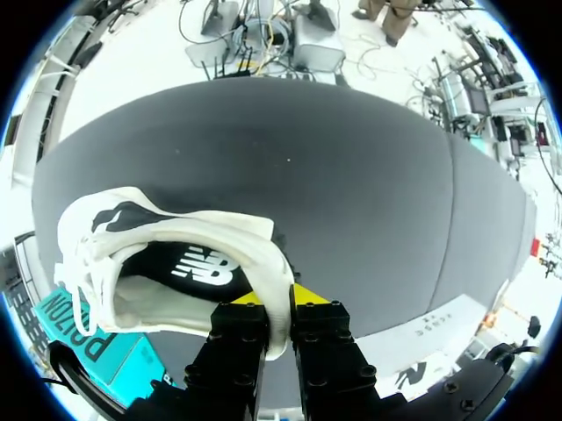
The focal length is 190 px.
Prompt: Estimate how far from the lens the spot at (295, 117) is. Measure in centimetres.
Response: Estimated at 20.0 cm.

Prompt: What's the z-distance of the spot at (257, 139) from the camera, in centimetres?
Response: It's roughly 20.0 cm from the lens.

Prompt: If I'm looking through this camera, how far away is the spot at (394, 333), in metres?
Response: The depth is 0.243 m.

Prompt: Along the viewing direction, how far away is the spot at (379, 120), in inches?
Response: Estimated at 8.1 in.

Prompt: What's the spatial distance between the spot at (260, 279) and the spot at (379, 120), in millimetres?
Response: approx 248 mm

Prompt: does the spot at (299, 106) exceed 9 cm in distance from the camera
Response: yes

